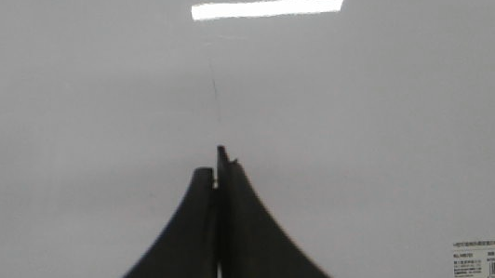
Advance the TCP 7 cm along its approach direction: would it remain short of the printed label @ [481, 254]? Answer yes or no.
yes
How far does the TCP still need to travel forward to reach the level of the whiteboard @ [57, 124]?
19.3 cm
Align with the printed label @ [481, 254]: left or right?
right
Relative to my gripper, is the whiteboard @ [57, 124] on the left or the right?
left
